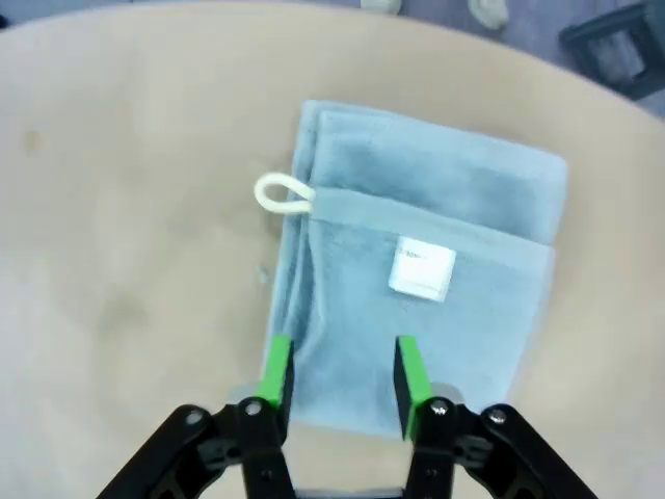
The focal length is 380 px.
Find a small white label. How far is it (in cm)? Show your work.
Position in the image: (421, 268)
Edge pixels: (415, 295), (428, 243)
Apparent size = √((428 - 415)² + (295 - 243)²) = 54 px
Physical size ≈ 3.1 cm
Depth = focal length · physical size / apparent size = 380 · 3.1 / 54 = 21.8 cm
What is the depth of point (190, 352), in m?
0.244
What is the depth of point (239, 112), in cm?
21.5
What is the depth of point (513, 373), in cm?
23.6
